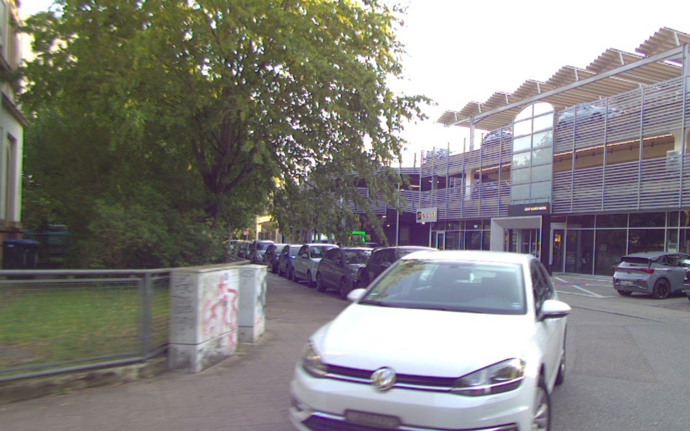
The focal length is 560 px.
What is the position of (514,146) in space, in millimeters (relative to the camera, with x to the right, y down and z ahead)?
(10007, -3871, 32441)

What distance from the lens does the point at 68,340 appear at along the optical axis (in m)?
6.52

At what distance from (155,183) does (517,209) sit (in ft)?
70.4

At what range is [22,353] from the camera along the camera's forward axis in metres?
5.90

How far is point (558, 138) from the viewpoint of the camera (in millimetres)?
29336

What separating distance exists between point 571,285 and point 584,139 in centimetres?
997

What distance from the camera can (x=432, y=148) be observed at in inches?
1649

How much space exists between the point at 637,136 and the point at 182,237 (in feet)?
81.4

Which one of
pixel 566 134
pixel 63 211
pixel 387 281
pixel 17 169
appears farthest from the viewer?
pixel 566 134

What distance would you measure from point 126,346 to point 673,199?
22957 mm

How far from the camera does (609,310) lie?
47.2 ft

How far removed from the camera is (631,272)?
18.6 metres

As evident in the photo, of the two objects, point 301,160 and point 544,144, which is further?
point 544,144

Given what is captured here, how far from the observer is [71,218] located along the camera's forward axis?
57.9ft

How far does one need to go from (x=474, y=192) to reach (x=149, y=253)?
25.9 meters

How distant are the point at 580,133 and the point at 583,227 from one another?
499cm

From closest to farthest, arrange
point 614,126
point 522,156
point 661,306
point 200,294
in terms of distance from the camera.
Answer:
1. point 200,294
2. point 661,306
3. point 614,126
4. point 522,156

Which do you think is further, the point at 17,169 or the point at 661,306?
the point at 17,169

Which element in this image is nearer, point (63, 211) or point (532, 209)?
point (63, 211)

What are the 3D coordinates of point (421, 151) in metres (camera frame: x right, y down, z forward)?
(6.03, -4.76, 43.68)

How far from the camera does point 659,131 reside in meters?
24.7

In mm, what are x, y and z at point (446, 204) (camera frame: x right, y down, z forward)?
(7325, -754, 40005)

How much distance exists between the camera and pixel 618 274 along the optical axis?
18814 millimetres
